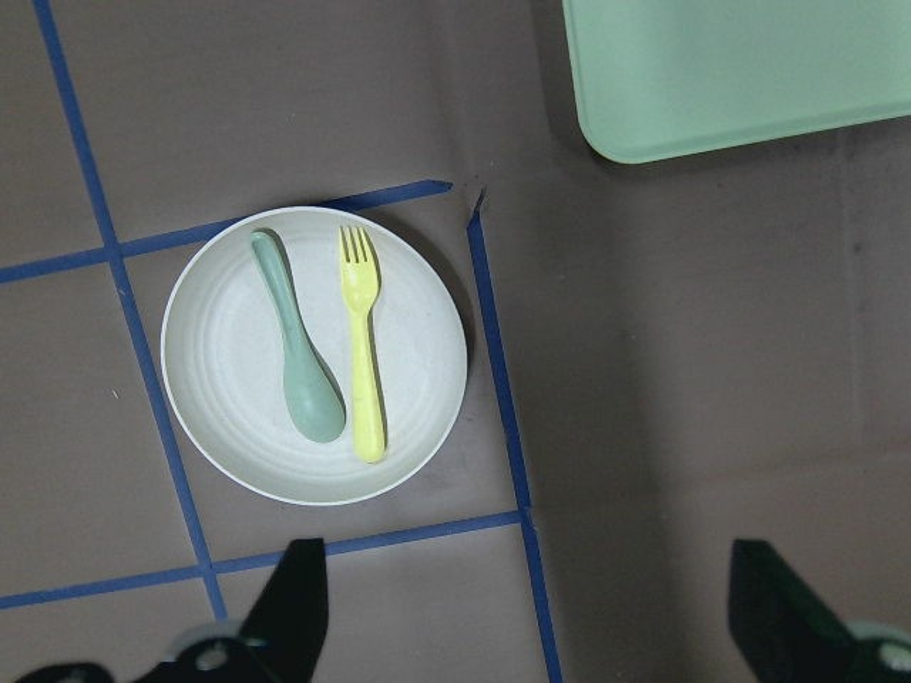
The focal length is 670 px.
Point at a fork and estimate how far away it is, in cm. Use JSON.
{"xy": [359, 269], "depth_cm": 43.1}
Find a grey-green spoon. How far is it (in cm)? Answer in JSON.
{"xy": [311, 397], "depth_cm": 45.0}
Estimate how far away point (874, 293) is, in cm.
44.6
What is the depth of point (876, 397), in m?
0.461
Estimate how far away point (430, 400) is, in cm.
45.7
